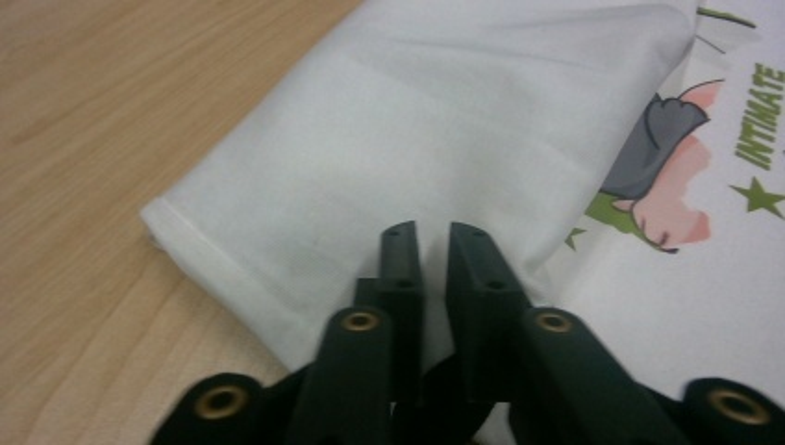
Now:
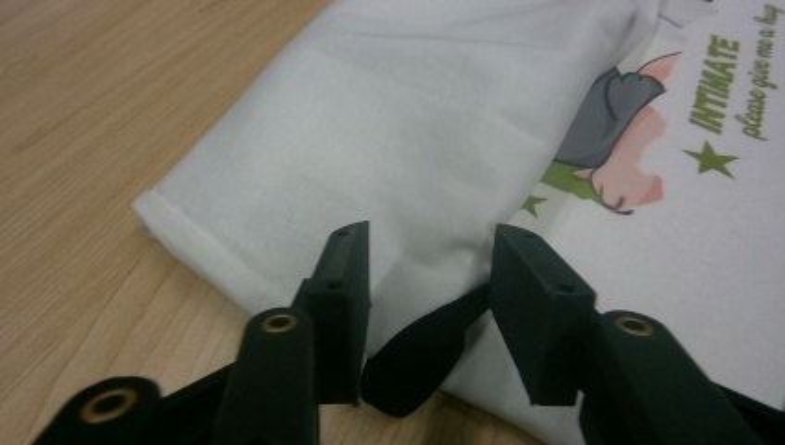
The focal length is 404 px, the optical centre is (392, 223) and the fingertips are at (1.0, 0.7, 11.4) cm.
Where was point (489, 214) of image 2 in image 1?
[530, 249]
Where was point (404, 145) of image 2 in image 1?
[436, 164]
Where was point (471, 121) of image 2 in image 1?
[513, 145]
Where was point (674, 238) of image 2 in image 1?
[723, 282]
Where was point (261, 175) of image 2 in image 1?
[285, 190]
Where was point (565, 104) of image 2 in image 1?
[616, 133]
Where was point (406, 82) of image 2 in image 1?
[439, 95]
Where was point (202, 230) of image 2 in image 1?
[218, 248]
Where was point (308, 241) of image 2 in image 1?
[335, 267]
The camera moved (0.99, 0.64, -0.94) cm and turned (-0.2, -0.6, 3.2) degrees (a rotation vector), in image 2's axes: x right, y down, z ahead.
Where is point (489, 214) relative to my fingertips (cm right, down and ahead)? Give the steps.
Same point in image 1: (530, 249)
Lens distortion: small
Corrected for the turn = (530, 249) rotated by (0.2, 0.6, -3.2) degrees = (536, 240)
Shift in x = 536 - 489 = 47 px
Pixels from centre = 536 - 392 = 144 px
Depth = (focal length × move right - pixels from centre × move ahead) / shift = (404 × 0.99 - 144 × (-0.94)) / 47 = (399.96 - (-135.36)) / 47 = 535.32 / 47 = 11.4 cm
Right of the camera = (x - centre x) × depth / focal length = (489 - 392) × 11.4 / 404 = 2.7 cm
Down from the camera = (y - centre y) × depth / focal length = (214 - 223) × 11.4 / 404 = -0.3 cm
From the fingertips = (right, down, depth) - fingertips = (2.7, -0.3, 11.4) - (1.0, 0.7, 11.4) = (1.7, -1.0, 0.0) cm
Between the fingers? yes
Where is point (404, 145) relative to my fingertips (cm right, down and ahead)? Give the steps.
Same point in image 1: (436, 164)
Lens distortion: small
Corrected for the turn = (436, 164) rotated by (0.2, 0.6, -3.2) degrees = (437, 160)
Shift in x = 437 - 404 = 33 px
Pixels from centre = 437 - 392 = 45 px
Depth = (focal length × move right - pixels from centre × move ahead) / shift = (404 × 0.99 - 45 × (-0.94)) / 33 = (399.96 - (-42.3)) / 33 = 442.26 / 33 = 13.4 cm
Right of the camera = (x - centre x) × depth / focal length = (404 - 392) × 13.4 / 404 = 0.4 cm
Down from the camera = (y - centre y) × depth / focal length = (145 - 223) × 13.4 / 404 = -2.6 cm
From the fingertips = (right, down, depth) - fingertips = (0.4, -2.6, 13.4) - (1.0, 0.7, 11.4) = (-0.6, -3.3, 2.0) cm
Between the fingers? no
